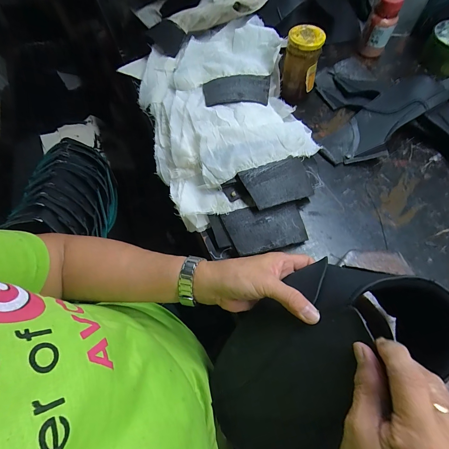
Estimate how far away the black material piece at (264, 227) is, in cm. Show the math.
Edge pixels: (227, 234), (302, 220)
Actual span: about 10.5 cm
Span in pixels = sqrt((302 - 227)^2 + (234 - 220)^2) = 76 px
Focal length: about 270 px
Distance from the camera = focal length * actual span / span in pixels = 270 * 10.5 / 76 = 37.3 cm
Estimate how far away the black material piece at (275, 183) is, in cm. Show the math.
Edge pixels: (247, 192), (307, 174)
Actual span: about 8.8 cm
Span in pixels = sqrt((307 - 247)^2 + (192 - 174)^2) = 63 px
Distance from the camera = focal length * actual span / span in pixels = 270 * 8.8 / 63 = 37.7 cm
